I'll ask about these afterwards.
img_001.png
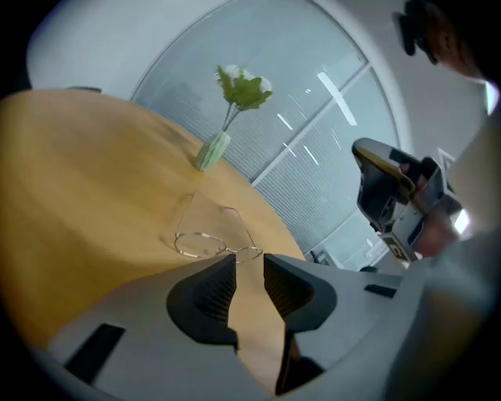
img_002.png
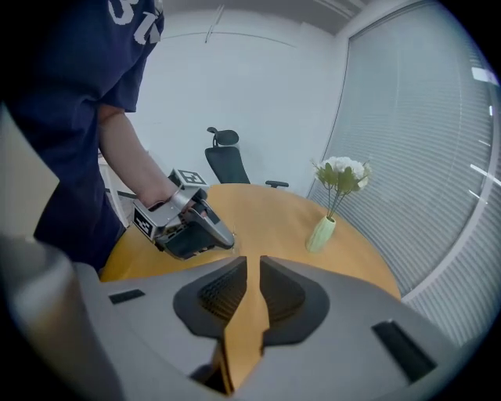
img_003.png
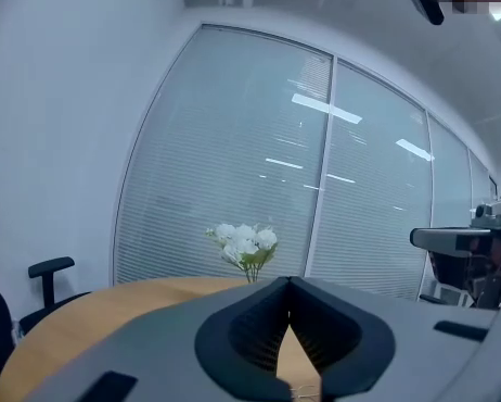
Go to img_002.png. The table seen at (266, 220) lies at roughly 445 mm from the camera.
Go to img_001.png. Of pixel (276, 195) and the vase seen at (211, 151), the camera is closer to the vase seen at (211, 151).
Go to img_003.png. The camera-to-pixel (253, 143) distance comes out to 862 mm.
